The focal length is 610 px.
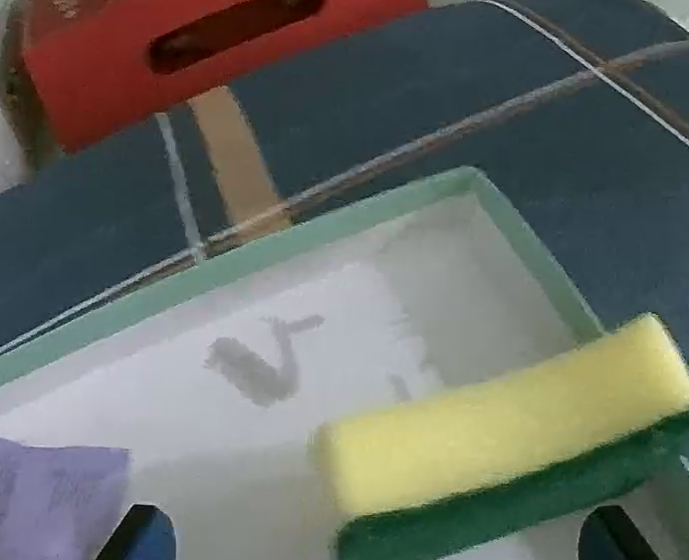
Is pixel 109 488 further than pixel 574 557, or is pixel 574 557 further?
pixel 109 488

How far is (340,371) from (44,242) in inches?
7.89

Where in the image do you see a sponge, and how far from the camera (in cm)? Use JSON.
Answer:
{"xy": [506, 432], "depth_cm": 12.7}

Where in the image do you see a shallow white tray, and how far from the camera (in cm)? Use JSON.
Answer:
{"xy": [479, 183], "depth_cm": 23.5}

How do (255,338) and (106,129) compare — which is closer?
(255,338)

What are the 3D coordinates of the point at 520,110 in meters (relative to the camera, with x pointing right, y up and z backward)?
(0.090, 0.090, -0.303)

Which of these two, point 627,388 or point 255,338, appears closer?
point 627,388

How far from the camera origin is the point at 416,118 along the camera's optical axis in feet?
1.03

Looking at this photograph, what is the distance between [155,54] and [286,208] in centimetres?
24.6

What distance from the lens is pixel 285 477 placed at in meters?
0.20

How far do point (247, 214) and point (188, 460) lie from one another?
0.12 meters

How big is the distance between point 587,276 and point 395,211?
0.266ft

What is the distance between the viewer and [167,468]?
8.34 inches

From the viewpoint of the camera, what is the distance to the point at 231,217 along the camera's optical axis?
0.29 metres

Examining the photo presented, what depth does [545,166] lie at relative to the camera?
271 millimetres

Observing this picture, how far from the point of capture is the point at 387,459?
0.12m

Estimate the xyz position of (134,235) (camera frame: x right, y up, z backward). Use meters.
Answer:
(-0.107, 0.024, -0.301)

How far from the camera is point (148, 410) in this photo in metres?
0.23

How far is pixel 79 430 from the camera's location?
22.8 cm
